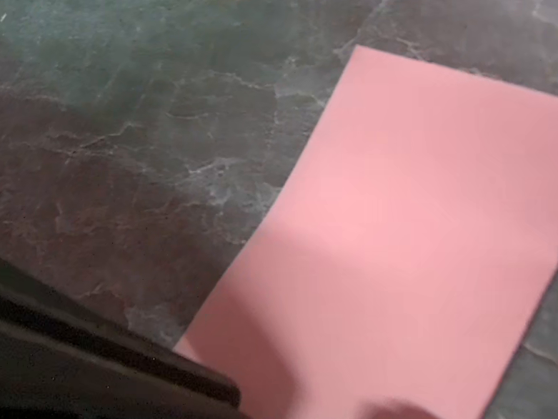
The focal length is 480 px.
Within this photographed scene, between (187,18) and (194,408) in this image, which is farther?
(187,18)

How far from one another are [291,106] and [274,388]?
82mm

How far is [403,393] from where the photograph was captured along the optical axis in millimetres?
103

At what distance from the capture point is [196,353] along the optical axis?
0.423ft

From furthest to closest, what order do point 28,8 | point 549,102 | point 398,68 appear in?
point 28,8, point 398,68, point 549,102

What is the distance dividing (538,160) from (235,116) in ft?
0.319

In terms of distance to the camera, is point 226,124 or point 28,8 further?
point 28,8

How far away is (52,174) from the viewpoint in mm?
188

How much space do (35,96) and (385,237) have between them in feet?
0.551

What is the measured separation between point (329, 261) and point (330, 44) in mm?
78

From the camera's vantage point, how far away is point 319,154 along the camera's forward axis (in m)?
0.142

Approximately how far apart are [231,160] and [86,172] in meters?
0.057

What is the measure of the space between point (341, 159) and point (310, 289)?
37mm

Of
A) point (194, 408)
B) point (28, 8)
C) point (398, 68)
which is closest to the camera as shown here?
point (194, 408)

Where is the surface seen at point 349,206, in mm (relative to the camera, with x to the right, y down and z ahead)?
(20, -1, 130)

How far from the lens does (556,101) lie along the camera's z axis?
11.8 centimetres

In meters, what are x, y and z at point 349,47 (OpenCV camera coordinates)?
(0.025, -0.052, 0.161)

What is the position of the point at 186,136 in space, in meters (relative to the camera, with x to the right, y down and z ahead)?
(-0.030, -0.024, 0.170)

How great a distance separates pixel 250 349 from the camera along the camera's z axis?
0.123m

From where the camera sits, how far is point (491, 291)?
0.104m

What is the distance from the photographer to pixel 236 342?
0.126 m

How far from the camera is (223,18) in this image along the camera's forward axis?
0.643ft

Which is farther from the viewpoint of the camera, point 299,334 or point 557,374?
point 299,334
